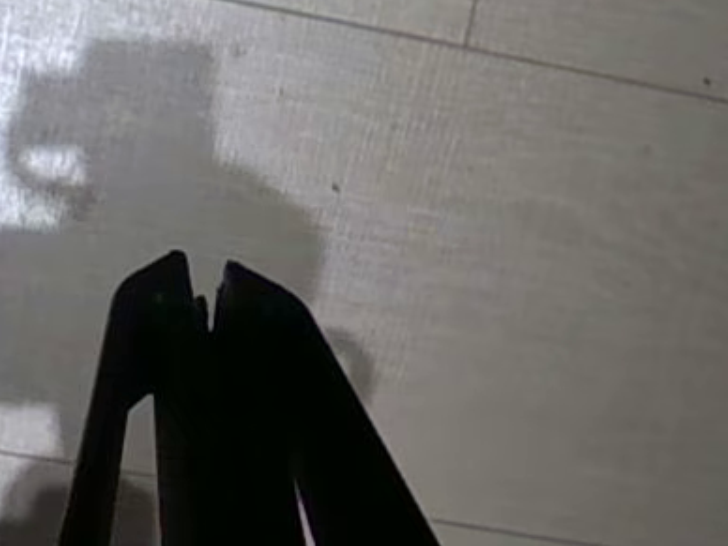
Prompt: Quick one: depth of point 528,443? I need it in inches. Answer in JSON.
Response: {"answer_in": 21.5}

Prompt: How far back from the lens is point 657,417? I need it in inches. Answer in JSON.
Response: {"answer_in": 22.1}

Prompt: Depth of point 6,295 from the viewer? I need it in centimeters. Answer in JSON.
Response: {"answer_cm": 47.8}

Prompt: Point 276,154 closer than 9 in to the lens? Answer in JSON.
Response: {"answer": false}

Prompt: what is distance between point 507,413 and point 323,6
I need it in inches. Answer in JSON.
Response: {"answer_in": 7.5}

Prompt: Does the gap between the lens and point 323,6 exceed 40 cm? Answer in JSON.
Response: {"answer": true}

